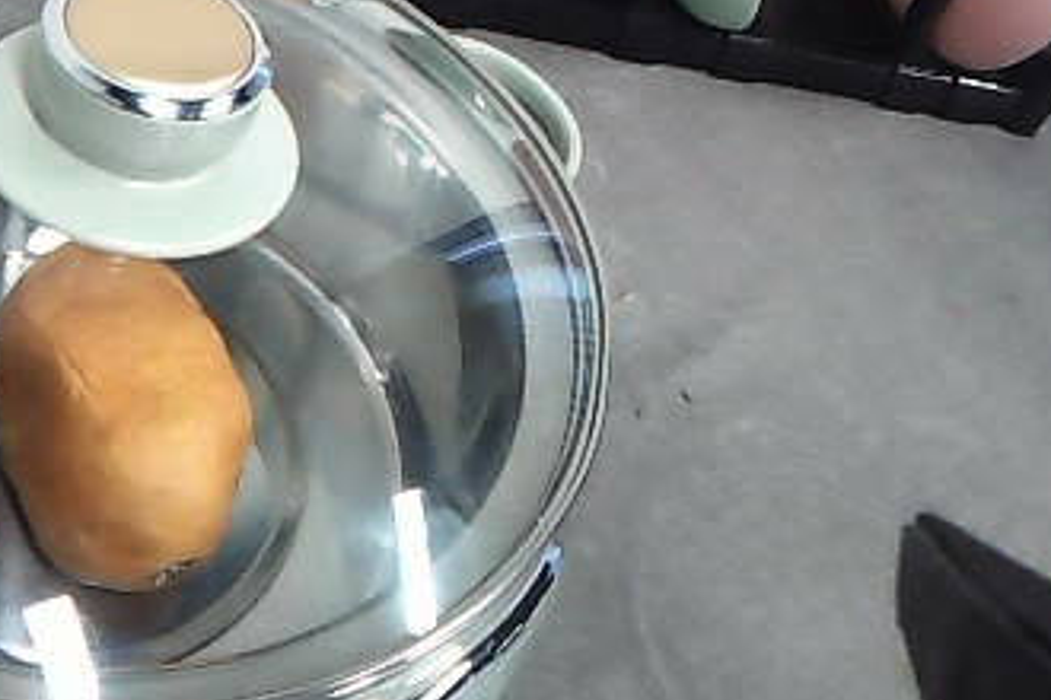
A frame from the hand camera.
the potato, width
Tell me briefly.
Best guess: 6.1 cm.

